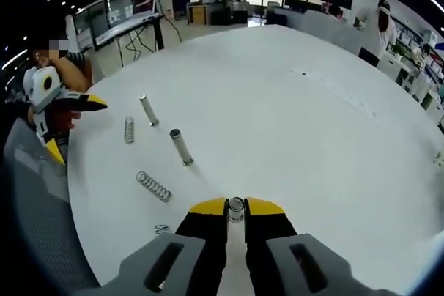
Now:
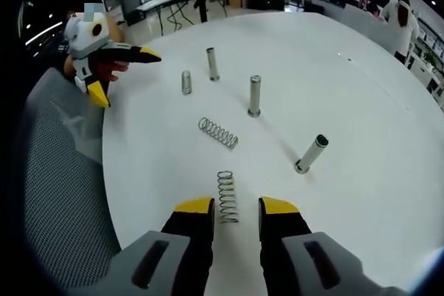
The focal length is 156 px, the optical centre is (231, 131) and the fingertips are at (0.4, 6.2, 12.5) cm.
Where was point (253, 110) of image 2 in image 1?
[184, 159]
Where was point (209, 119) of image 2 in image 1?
[146, 173]
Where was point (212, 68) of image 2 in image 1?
[149, 114]
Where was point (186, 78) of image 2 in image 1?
[129, 126]
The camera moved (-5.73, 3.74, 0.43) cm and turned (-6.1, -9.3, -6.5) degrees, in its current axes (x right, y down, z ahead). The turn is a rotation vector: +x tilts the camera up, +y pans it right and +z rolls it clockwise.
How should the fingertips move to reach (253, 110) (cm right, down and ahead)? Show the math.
Same point in image 1: (184, 159)
Lens distortion: small
Without the rotation = (184, 159) rotated by (6.1, 9.3, 6.5) degrees = (209, 138)
Shift in x = 209 - 253 = -44 px
Pixels from centre = 209 - 231 = -22 px
Depth = (focal length * move right - pixels from centre * move ahead) / shift = (156 * (-5.73) - (-22) * 0.43) / (-44) = (-893.88 - (-9.46)) / (-44) = -884.42 / (-44) = 20.1 cm
Right of the camera = (x - centre x) * depth / focal length = (253 - 231) * 20.1 / 156 = 2.8 cm
Down from the camera = (y - centre y) * depth / focal length = (110 - 131) * 20.1 / 156 = -2.7 cm
Offset = (right, down, depth) - fingertips = (2.8, -2.7, 20.1) - (0.4, 6.2, 12.5) = (2.4, -8.9, 7.6) cm
Between the fingers? no
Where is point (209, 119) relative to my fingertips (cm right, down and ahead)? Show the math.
Same point in image 1: (146, 173)
Lens distortion: too large to triangulate
Estimated depth: about 20.3 cm
Right of the camera = (x - centre x) * depth / focal length = (209 - 231) * 20.3 / 156 = -2.9 cm
Down from the camera = (y - centre y) * depth / focal length = (119 - 131) * 20.3 / 156 = -1.6 cm
Offset = (right, down, depth) - fingertips = (-2.9, -1.6, 20.3) - (0.4, 6.2, 12.5) = (-3.3, -7.8, 7.8) cm
Between the fingers? no
